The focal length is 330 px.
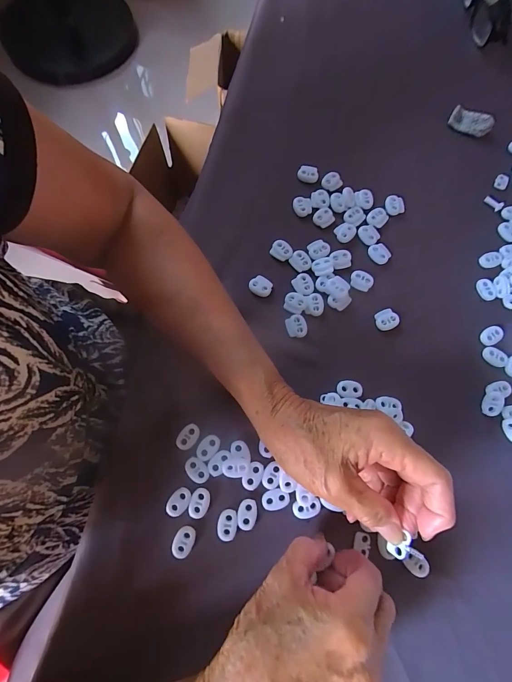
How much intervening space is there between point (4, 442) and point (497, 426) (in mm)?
375

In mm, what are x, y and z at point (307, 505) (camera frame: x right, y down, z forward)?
(42, 133, 266)

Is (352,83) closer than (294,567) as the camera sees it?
No

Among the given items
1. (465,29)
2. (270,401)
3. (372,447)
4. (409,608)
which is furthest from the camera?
(465,29)

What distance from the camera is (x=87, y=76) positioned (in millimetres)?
1219

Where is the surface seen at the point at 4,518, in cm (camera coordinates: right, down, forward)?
(-15.7, 11.1, 20.7)

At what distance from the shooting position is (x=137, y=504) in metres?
0.271

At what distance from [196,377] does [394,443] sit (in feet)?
0.702

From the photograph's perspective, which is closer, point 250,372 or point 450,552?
point 250,372

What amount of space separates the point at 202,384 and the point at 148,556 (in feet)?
0.514

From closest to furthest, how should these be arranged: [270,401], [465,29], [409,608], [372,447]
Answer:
[372,447] → [270,401] → [409,608] → [465,29]

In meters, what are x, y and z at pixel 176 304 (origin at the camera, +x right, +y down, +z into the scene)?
(-0.062, -0.029, 0.259)

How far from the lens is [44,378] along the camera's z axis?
0.213 meters

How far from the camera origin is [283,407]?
22.8 cm

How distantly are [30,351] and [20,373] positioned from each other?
15mm

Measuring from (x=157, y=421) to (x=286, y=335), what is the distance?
0.501 feet

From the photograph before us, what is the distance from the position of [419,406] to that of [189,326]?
21.5 cm

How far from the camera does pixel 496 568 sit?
0.265 meters

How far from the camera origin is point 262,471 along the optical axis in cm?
27.6

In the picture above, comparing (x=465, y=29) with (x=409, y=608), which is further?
(x=465, y=29)

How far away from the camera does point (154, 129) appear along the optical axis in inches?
27.08

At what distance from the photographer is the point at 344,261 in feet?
1.090

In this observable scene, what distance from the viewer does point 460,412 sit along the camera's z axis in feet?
0.977
